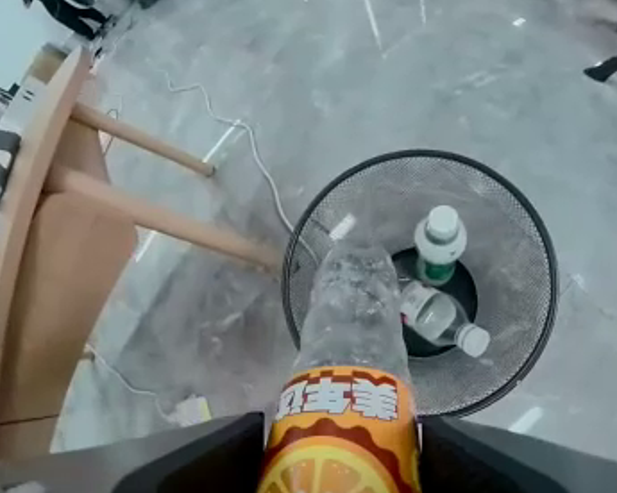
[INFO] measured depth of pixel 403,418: 0.074m
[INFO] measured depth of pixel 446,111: 0.516m
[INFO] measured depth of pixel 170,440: 0.059m
